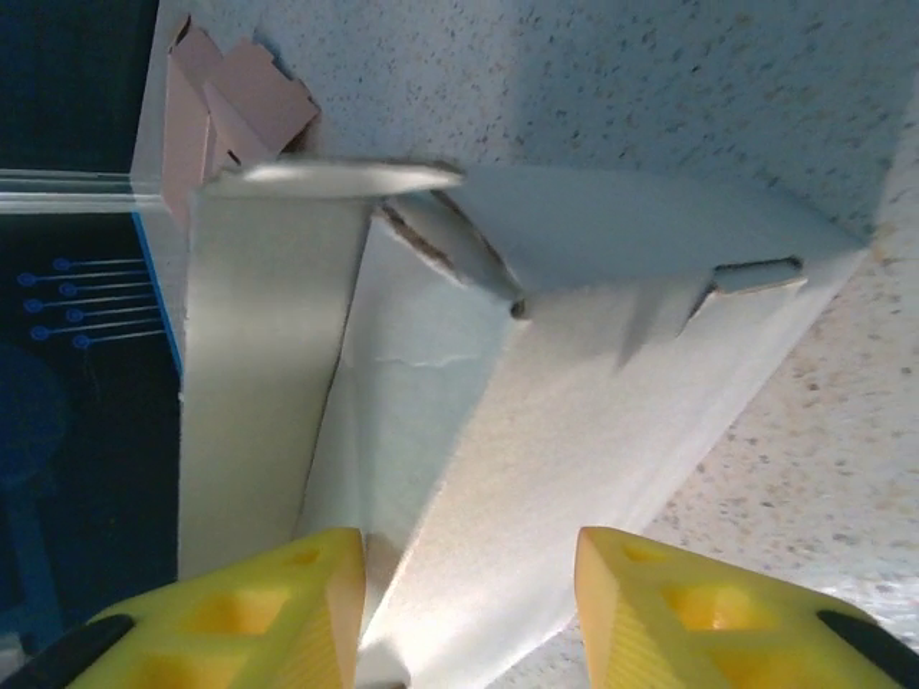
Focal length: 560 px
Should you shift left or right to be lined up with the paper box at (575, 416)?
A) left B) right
B)
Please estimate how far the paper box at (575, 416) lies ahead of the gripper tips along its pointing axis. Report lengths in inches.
0.3 inches
